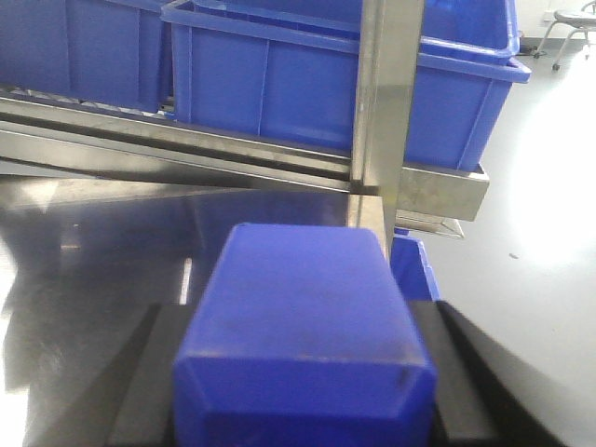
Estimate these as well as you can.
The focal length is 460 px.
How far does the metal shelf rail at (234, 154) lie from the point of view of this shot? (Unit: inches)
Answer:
~26.1 inches
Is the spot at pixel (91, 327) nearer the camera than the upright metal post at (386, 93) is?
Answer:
yes
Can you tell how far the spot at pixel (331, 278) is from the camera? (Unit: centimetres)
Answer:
~9.7 centimetres
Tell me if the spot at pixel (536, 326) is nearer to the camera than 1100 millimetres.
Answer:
no
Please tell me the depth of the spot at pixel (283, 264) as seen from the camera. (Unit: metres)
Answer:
~0.104 metres
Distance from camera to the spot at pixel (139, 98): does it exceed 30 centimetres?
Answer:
yes
